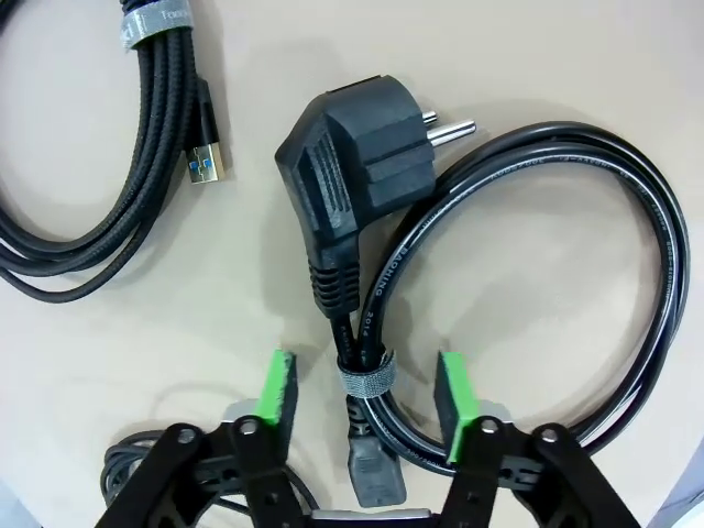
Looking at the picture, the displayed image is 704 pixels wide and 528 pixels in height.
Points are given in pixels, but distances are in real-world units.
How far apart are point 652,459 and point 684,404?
0.045 metres

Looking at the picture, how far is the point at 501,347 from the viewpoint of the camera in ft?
0.479

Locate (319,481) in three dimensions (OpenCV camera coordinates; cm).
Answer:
(-1.7, 10.6, 18.0)

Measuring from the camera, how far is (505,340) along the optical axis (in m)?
0.145

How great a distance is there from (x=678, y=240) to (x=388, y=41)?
13.3cm

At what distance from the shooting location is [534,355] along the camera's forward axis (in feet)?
0.482

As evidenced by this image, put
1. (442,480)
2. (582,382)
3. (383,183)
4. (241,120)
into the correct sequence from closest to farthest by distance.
1. (383,183)
2. (241,120)
3. (582,382)
4. (442,480)

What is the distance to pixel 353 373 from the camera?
0.432ft

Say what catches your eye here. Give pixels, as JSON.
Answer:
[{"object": "power cable", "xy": [517, 220]}, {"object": "braided USB cable", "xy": [157, 143]}]

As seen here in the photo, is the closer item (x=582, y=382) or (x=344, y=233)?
(x=344, y=233)

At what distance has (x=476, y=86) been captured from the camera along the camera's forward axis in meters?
0.111

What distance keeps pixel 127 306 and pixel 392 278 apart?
10.9cm

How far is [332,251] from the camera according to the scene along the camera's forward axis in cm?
10.5

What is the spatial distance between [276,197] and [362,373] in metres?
0.065

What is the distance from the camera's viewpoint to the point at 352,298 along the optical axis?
11.9 cm

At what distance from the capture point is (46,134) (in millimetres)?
120

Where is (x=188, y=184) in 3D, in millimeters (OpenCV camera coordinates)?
(-57, -30, 127)

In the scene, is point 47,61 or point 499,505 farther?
point 499,505
